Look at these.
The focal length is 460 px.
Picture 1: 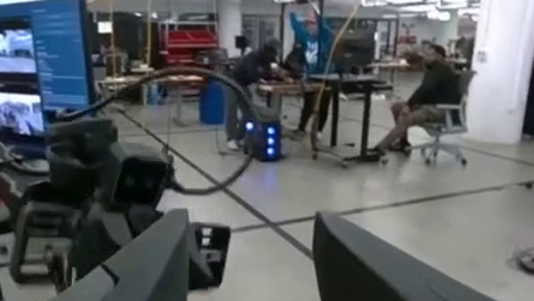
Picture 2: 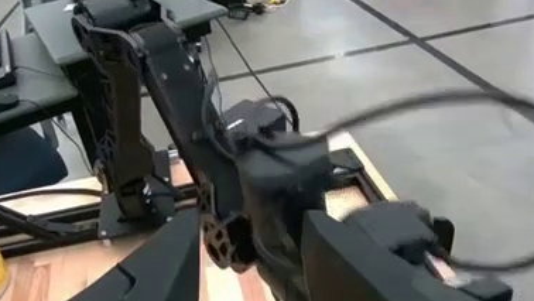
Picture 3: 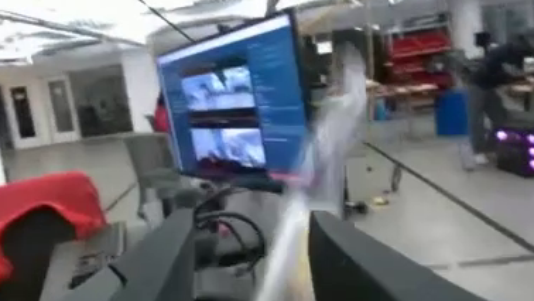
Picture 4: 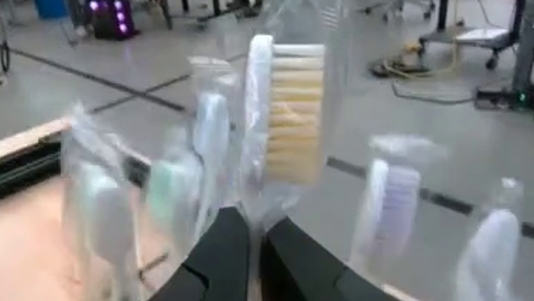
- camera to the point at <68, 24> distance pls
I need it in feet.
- 17.6 ft.
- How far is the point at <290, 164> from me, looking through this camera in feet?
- 0.3 ft.
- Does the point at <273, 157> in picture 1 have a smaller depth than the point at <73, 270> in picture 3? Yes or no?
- No.
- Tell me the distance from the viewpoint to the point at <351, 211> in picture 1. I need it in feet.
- 12.9 ft.
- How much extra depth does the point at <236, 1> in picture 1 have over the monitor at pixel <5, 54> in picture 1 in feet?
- 16.3 ft.
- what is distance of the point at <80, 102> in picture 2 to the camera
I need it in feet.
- 3.5 ft.
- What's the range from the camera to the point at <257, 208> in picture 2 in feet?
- 1.0 ft.
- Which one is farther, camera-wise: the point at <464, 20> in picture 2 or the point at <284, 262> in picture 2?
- The point at <464, 20> in picture 2.
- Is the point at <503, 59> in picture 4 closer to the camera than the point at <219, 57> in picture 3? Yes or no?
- No.
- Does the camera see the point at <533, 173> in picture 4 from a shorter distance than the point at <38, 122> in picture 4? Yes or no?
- Yes.
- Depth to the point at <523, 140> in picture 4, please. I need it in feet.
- 8.0 ft.
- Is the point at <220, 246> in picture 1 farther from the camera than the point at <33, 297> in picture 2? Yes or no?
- No.
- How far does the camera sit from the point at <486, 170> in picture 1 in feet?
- 17.3 ft.
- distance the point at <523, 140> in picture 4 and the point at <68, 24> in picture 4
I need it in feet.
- 16.3 ft.
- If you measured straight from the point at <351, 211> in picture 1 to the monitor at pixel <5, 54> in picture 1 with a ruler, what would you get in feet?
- 10.7 ft.
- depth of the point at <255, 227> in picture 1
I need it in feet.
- 11.4 ft.
